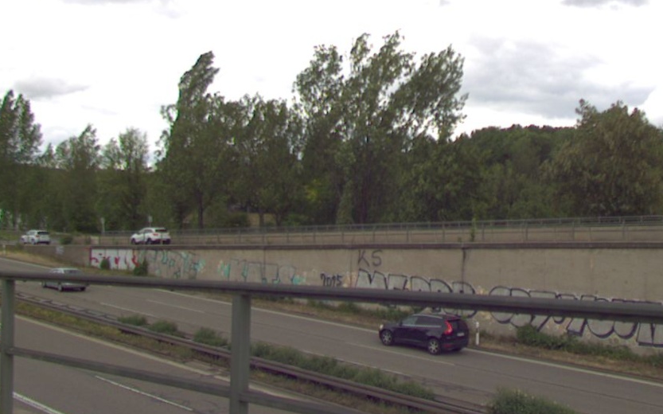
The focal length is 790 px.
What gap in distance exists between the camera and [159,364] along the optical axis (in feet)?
104

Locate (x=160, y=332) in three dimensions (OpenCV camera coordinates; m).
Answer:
(-7.27, 5.18, 34.17)

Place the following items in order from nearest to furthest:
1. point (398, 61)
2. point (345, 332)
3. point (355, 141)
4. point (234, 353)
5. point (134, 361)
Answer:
point (234, 353) → point (134, 361) → point (345, 332) → point (355, 141) → point (398, 61)

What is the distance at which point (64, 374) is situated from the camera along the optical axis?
29582mm

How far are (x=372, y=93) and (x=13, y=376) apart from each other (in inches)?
1498

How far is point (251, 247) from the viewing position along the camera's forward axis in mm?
53300

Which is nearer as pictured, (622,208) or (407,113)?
(622,208)

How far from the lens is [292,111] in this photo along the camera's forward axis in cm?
6768

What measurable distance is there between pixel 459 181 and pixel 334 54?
787 inches

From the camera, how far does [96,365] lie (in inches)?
1235

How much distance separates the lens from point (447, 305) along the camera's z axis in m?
41.3

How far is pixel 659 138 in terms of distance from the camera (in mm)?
44372

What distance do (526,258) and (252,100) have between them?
36160 mm

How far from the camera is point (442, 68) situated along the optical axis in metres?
67.6

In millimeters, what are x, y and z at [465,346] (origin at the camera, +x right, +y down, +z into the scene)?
(5793, 5857, 34044)

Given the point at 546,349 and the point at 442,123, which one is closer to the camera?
the point at 546,349

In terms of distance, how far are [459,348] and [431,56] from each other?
35.2m

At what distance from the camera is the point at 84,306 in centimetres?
4794

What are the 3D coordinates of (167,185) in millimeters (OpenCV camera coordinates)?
(-14778, -1887, 72609)

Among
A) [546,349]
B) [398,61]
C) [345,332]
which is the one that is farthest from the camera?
[398,61]

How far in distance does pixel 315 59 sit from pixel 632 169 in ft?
99.9

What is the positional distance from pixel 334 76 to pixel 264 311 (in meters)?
25.0

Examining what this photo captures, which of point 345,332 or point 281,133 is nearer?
point 345,332
